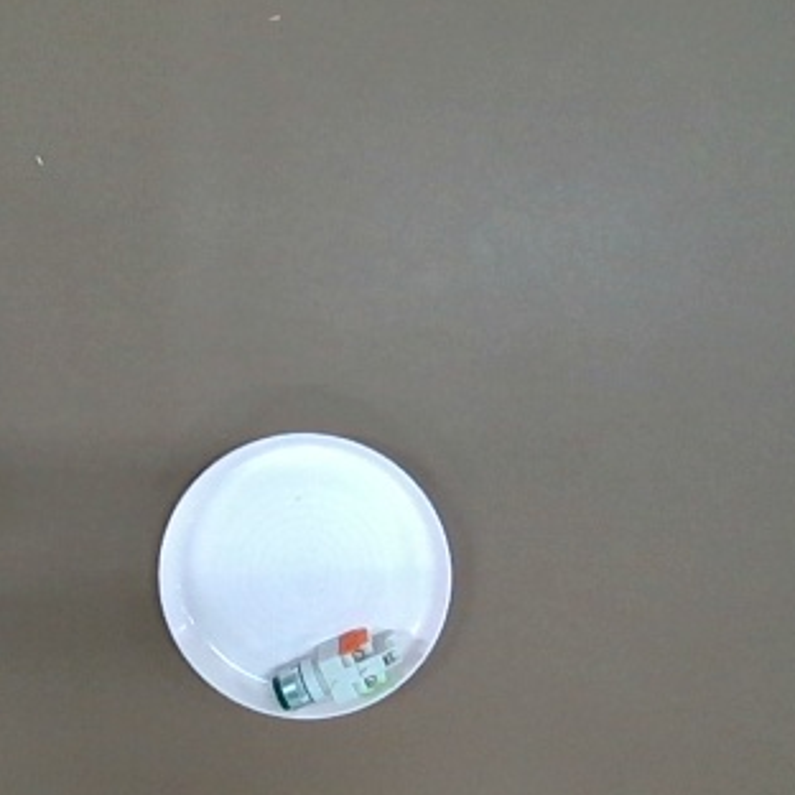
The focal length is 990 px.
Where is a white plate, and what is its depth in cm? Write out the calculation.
Location: (304, 538)
Edge pixels: (159, 575), (449, 575)
Apparent size = 449 - 159 = 290 px
Actual size ≈ 18.3 cm
Depth = focal length · actual size / apparent size = 990 · 18.3 / 290 = 62.5 cm
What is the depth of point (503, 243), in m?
0.605
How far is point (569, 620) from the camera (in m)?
0.636
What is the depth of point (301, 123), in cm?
59.8
